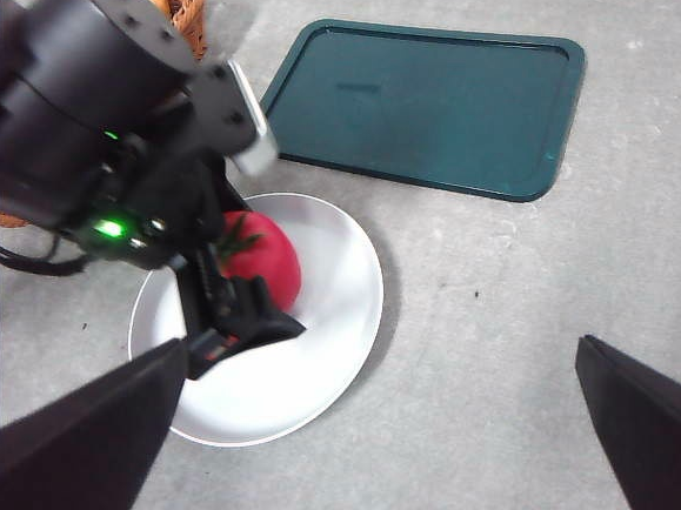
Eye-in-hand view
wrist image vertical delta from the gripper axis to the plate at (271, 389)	16 cm down
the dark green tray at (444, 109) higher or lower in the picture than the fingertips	Higher
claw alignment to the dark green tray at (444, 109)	5 cm right and 0 cm up
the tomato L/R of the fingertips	Left
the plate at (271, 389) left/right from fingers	7 cm left
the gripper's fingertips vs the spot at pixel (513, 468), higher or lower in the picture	Higher
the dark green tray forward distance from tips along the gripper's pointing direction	35 cm
